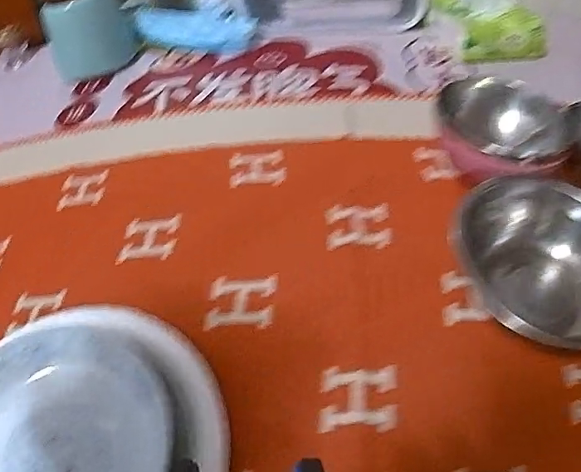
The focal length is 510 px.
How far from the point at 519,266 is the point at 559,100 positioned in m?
0.292

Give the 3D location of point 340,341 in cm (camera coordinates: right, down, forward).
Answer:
(3.5, 7.1, 33.9)

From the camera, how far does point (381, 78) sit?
567 millimetres

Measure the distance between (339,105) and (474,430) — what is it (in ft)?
1.177

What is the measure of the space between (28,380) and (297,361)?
0.190 m

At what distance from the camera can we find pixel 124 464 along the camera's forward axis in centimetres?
27.0

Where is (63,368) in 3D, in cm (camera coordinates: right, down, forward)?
(-15.7, 8.7, 31.6)

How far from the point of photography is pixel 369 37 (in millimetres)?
644

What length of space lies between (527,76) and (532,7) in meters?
0.259

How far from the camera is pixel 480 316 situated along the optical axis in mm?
344

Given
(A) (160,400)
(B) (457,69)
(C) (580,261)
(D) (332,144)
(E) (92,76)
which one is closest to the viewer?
(A) (160,400)

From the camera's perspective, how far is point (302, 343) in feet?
1.115

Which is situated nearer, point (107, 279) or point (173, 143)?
point (107, 279)

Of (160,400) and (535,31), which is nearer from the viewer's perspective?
(160,400)

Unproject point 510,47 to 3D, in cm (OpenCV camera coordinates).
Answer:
(27.9, -25.0, 57.6)

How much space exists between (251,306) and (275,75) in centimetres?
33.3

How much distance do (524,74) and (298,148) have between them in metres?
0.325

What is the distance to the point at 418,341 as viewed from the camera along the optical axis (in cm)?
33.4

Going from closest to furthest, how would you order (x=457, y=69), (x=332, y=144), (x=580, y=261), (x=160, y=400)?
(x=160, y=400), (x=580, y=261), (x=332, y=144), (x=457, y=69)

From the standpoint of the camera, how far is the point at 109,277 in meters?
0.396

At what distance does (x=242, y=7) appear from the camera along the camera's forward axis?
633 millimetres

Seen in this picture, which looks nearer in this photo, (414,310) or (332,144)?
(414,310)

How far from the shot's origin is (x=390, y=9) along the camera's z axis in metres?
0.627
